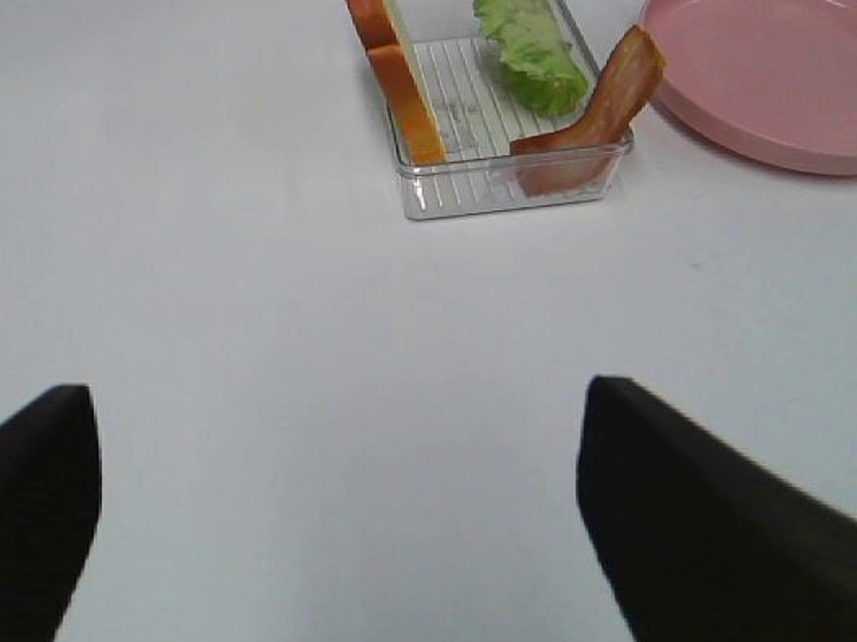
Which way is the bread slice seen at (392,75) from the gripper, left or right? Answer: Right.
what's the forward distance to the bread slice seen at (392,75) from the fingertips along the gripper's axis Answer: About 34.0 cm.
